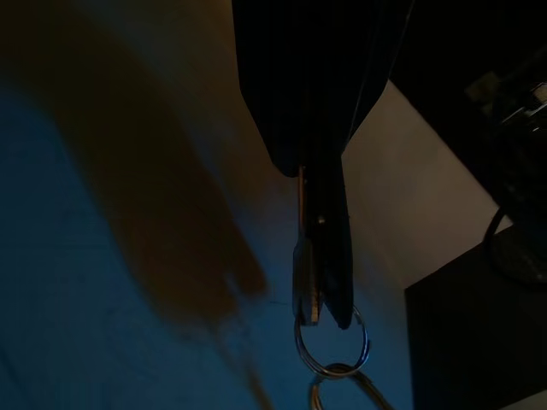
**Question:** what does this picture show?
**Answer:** A dark gripper points down over a dim blue surface, holding a thin flat piece with metal rings hanging at its tip and a blurry shadow to the left.

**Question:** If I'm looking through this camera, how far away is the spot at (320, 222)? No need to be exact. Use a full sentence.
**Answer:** From the lens, the spot at (320, 222) is about 7 centimetres away.

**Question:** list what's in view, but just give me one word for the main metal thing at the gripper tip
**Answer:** Ring

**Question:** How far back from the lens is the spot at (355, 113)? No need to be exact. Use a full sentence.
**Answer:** In camera coordinates, the spot at (355, 113) has a depth of 7 centimetres.

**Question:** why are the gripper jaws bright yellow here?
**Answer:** They aren't, they're black.

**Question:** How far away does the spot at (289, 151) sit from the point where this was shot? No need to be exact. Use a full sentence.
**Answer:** Relative to the camera, the spot at (289, 151) sits at a depth of 8 centimetres.

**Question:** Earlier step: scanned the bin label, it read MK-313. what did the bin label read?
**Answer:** MK-313

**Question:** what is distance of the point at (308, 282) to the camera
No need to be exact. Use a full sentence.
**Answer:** The point at (308, 282) sits 7 centimetres from the camera.

